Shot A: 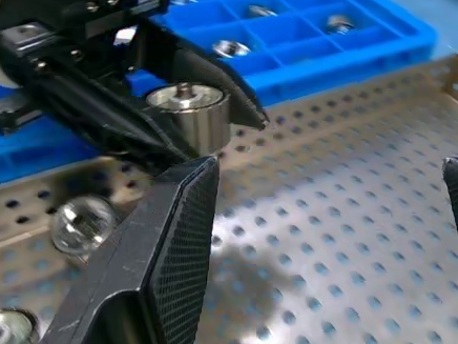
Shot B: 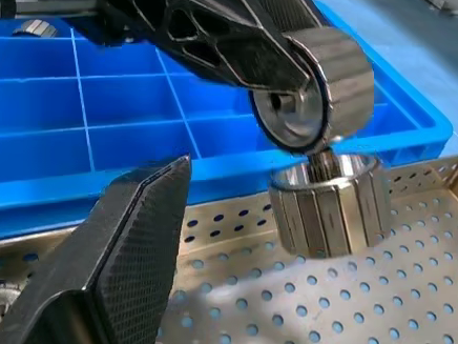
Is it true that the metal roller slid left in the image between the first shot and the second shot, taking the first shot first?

no

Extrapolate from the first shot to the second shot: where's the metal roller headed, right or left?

right

